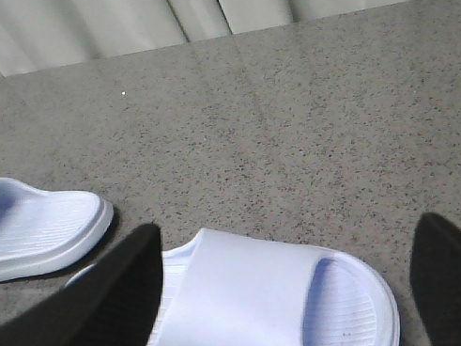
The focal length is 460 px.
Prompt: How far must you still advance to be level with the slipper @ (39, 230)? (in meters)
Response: 0.246 m.

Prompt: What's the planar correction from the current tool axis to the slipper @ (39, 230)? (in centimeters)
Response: Left 21.1 cm, down 15.3 cm.

